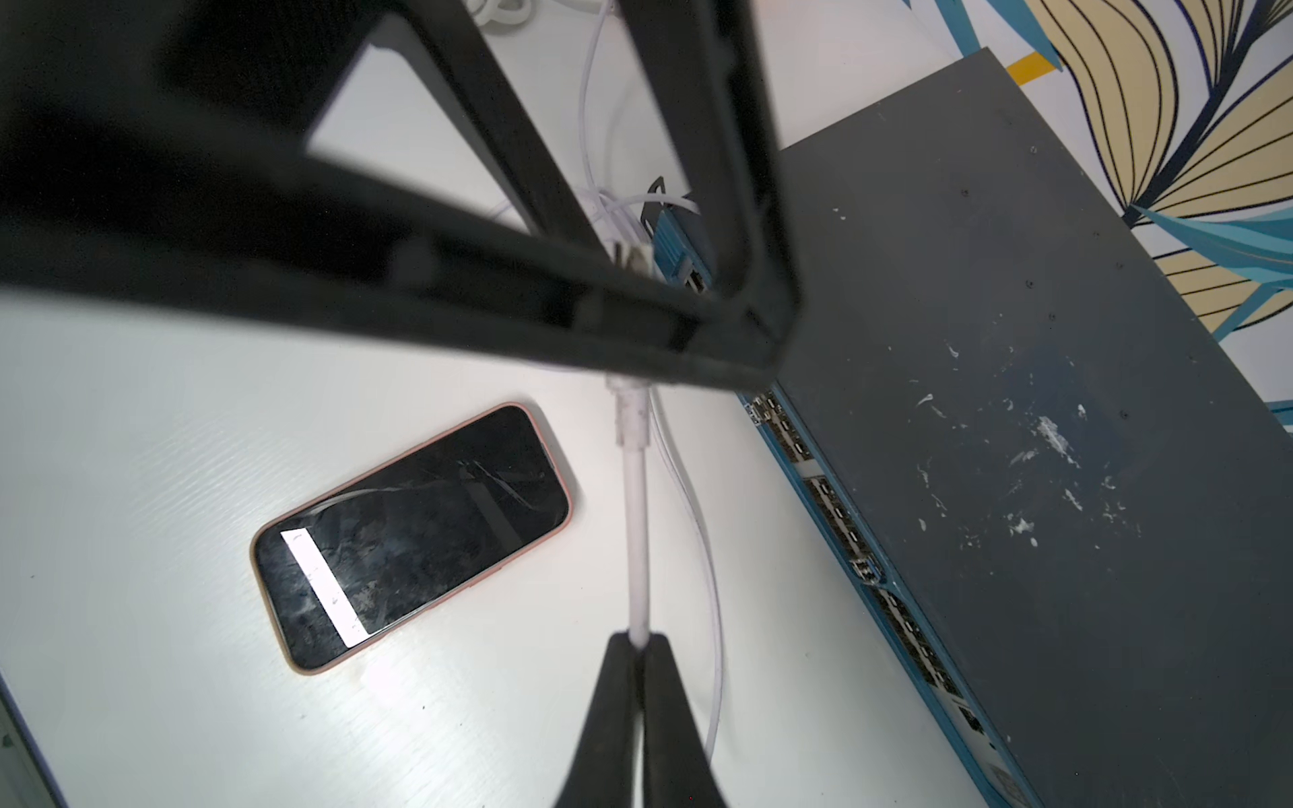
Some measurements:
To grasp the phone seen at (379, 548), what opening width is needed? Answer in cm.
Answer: Around 7.3 cm
